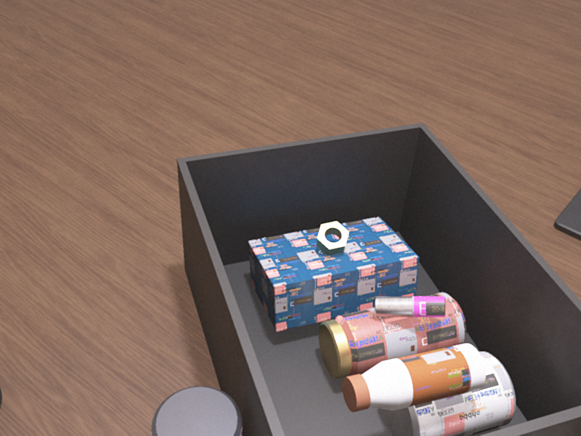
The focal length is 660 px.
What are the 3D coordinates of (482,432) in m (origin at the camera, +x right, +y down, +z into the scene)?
(0.194, 0.217, 0.666)

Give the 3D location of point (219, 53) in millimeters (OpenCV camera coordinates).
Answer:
(-137, -319, 1278)

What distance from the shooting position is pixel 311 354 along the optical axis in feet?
2.40

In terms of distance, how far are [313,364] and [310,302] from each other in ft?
0.22

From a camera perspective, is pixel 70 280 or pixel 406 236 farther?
pixel 406 236

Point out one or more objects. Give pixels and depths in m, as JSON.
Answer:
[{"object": "battery", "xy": [410, 307], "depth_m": 0.669}, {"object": "box", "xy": [330, 280], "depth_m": 0.716}, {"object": "jar", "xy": [386, 338], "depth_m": 0.678}, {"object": "bottle", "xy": [416, 379], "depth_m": 0.568}]

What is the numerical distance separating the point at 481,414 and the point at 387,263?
0.19 m

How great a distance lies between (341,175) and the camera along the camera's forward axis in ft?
2.62

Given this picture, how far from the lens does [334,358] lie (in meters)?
0.68

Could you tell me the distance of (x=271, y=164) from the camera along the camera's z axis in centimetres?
75.1

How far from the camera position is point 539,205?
3.158ft

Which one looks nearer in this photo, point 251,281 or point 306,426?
point 306,426

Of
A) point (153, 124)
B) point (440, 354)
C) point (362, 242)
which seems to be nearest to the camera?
point (440, 354)

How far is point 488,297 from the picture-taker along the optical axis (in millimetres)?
710

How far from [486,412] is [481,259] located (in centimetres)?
16.7

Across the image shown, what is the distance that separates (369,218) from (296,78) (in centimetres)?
45.0

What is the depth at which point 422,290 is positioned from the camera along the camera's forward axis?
81.4 cm

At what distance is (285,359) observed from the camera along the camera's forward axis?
2.373 feet
